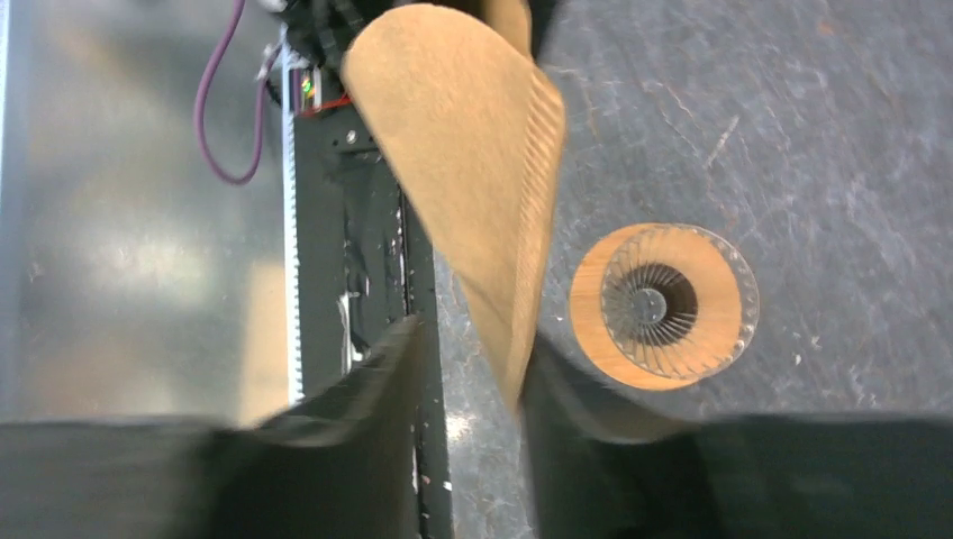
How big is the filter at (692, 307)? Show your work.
True span ~ 12.2 cm
Endpoints: (570, 307), (759, 307)
Span in pixels = 759 - 570 = 189 px
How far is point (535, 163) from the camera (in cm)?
10.7
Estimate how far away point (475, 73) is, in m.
0.102
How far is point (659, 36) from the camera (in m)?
0.524
